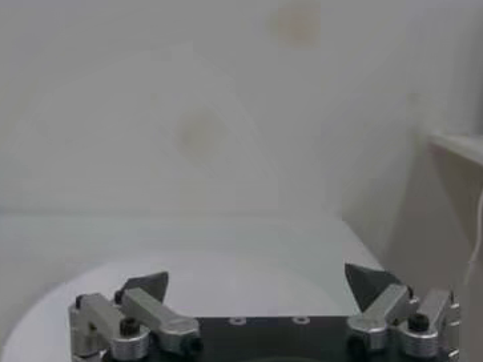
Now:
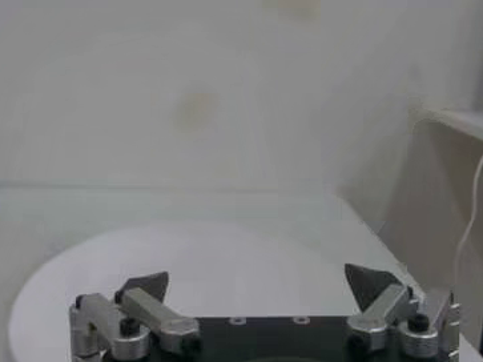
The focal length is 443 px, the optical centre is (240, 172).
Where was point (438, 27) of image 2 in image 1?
[439, 50]
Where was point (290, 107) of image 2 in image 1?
[291, 131]
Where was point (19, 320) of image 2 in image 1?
out of view
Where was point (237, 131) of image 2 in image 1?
[237, 155]
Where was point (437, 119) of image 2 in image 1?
[439, 142]
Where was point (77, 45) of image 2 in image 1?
[77, 72]
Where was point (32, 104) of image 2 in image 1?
[31, 130]
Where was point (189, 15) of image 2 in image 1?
[189, 41]
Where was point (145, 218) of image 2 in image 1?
[144, 247]
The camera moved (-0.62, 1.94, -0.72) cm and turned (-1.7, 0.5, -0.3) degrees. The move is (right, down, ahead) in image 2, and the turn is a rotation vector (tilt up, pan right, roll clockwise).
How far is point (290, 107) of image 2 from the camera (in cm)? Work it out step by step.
Match in image 1: (291, 131)
Lens distortion: small
With the camera's turn undone = (291, 131) rotated by (1.7, -0.5, 0.3) degrees = (287, 118)
Shift in y = 118 - 107 = 11 px
Pixels from centre = 118 - 172 = -54 px
Depth = (focal length · move down - pixels from centre · move ahead) / shift = (443 · 1.94 - (-54) · (-0.72)) / 11 = (859.42 - 38.88) / 11 = 820.54 / 11 = 74.6 cm
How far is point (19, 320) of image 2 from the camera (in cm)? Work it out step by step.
Match in image 1: out of view, so can't triangulate
Estimated depth ≈ 36.4 cm
